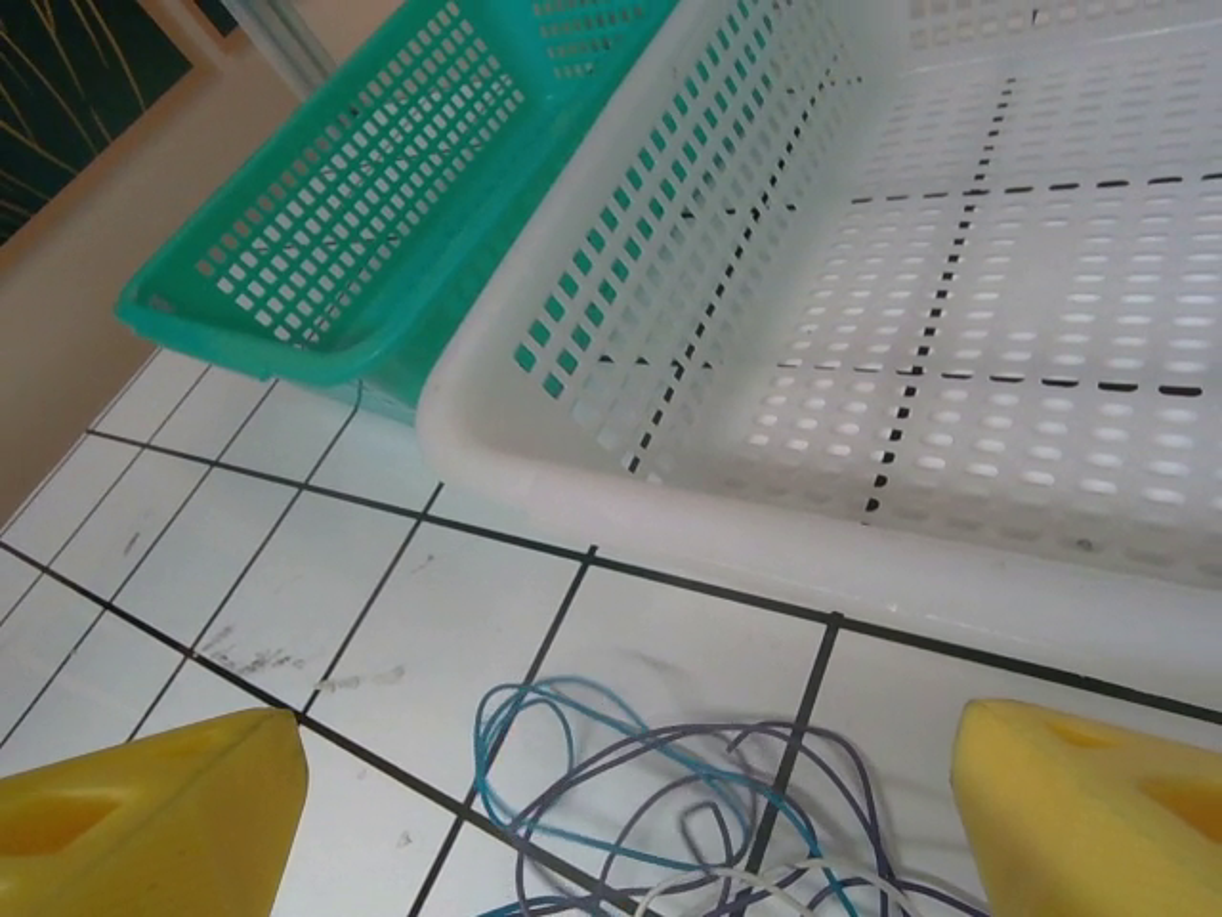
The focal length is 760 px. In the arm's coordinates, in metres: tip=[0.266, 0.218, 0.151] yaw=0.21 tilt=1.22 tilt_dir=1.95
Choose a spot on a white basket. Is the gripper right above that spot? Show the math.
White basket: pixel (917, 287)
Spot straight below the gripper: below the picture
Error right in the picture ≈ 0.071 m
Error up in the picture ≈ 0.214 m
Picture right, in the arm's axes = (cos(yaw), sin(yaw)) = (cos(0.21), sin(0.21)) = (0.978, 0.208)
Picture up, in the arm's axes = (-sin(yaw), cos(yaw)) = (-0.208, 0.978)
Move = error right × picture right + error up × picture up = 0.071 × (0.978, 0.208) + 0.214 × (-0.208, 0.978) = (0.025, 0.224) m
Target = tip + move = (0.266, 0.218) + (0.025, 0.224) = (0.291, 0.442) m
Length of the move = √(0.025² + 0.224²) = 0.225 m
Lined up (within 0.02 m)? 0.225 ≥ 0.02, so no
